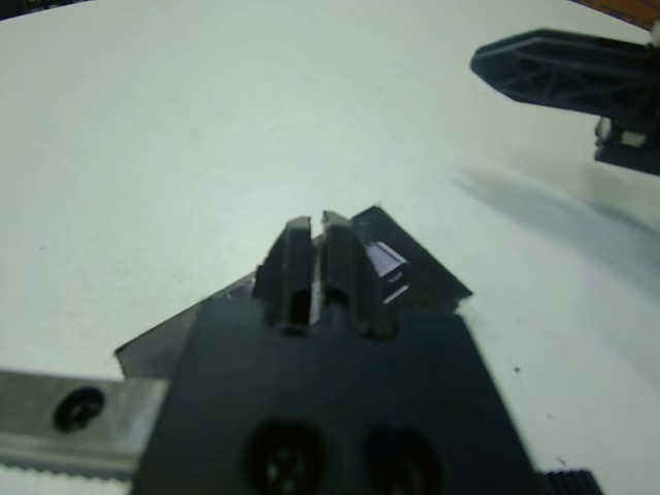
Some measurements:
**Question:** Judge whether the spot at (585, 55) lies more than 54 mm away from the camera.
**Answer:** Yes.

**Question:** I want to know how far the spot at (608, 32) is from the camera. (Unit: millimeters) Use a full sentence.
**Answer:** From the lens, the spot at (608, 32) is about 352 mm away.

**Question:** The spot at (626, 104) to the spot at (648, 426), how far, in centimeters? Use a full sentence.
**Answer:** The real-world distance between the spot at (626, 104) and the spot at (648, 426) is approximately 13.4 cm.

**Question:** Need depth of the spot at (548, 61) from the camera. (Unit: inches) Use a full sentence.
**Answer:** In this image, the depth of the spot at (548, 61) is roughly 5.4 in.

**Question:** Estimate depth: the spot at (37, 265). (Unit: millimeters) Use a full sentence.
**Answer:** From the viewpoint of this photo, the spot at (37, 265) is 137 mm away.

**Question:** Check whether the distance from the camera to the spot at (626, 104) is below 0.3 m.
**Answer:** Yes.

